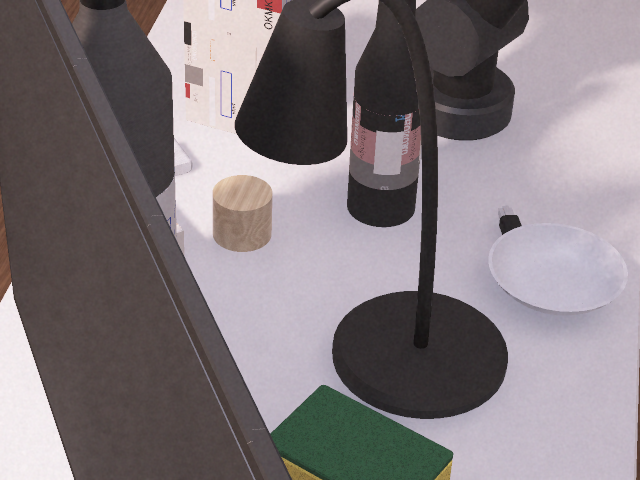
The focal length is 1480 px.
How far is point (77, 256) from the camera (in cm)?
70.9
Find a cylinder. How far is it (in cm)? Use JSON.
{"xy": [242, 213], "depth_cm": 121.2}
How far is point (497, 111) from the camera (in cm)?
136.5
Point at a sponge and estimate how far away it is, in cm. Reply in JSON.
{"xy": [354, 443], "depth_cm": 102.9}
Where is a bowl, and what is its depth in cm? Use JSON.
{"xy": [557, 268], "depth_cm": 122.9}
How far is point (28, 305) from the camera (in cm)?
95.4
